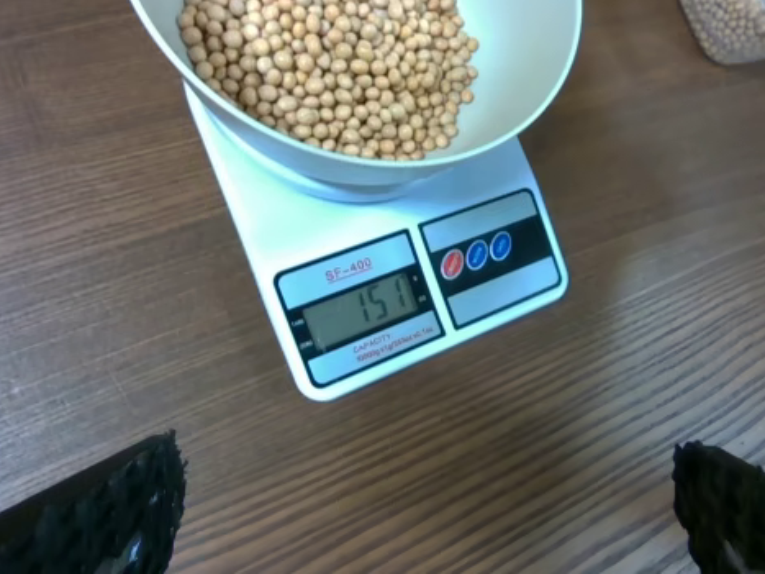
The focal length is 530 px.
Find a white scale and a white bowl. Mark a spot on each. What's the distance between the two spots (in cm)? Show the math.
White scale: at (395, 276), depth ≈ 25.7 cm
White bowl: at (523, 17), depth ≈ 23.9 cm
Offset across the image ≈ 13.1 cm
Depth offset = 25.7 − 23.9 = 1.8 cm
Distance = √(offset across the image² + depth offset²) = √(13.1² + 1.8²) = 13.2 cm
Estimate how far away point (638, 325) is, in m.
0.32
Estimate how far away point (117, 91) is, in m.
0.25
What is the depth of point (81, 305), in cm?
22.9
